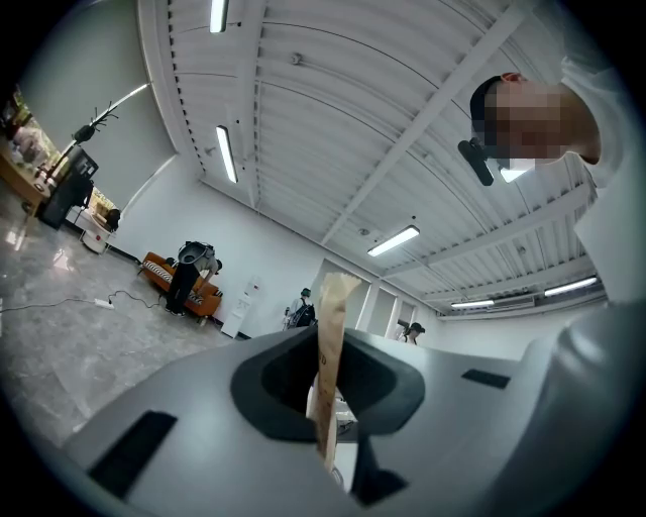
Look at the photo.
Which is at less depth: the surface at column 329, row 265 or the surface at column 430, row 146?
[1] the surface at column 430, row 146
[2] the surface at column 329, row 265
1
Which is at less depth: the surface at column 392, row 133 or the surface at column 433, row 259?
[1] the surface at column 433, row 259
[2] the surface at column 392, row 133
2
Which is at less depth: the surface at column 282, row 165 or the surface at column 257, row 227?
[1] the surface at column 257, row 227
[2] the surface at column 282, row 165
2
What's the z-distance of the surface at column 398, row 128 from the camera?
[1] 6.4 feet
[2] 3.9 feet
2
